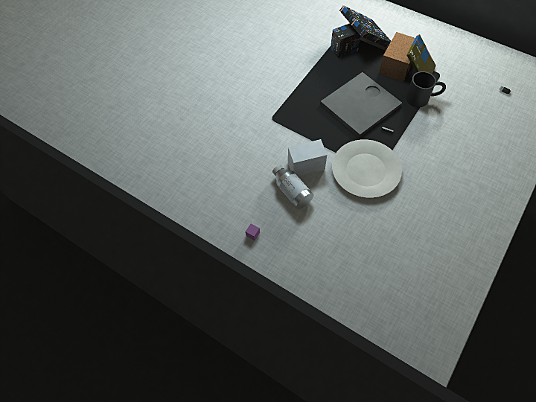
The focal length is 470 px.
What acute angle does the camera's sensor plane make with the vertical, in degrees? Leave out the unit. 61
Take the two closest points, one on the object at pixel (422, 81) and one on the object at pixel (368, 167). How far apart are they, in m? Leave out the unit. 0.177
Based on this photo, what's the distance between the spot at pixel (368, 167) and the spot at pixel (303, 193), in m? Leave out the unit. 0.214
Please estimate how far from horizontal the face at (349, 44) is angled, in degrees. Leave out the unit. 90
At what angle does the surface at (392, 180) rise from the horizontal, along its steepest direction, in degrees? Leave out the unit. 12
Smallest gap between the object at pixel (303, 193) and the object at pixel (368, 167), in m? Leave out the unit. 0.080
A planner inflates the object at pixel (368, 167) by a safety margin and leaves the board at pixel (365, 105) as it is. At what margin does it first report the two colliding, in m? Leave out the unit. 0.017
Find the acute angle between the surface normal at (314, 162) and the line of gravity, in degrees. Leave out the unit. 90
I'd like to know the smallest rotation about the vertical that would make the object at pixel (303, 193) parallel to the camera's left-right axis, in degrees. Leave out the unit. 54
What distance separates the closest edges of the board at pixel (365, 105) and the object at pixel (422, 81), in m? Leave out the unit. 0.024
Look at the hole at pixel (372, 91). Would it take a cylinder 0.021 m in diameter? yes
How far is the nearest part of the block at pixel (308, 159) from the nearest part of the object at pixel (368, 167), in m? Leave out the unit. 0.018
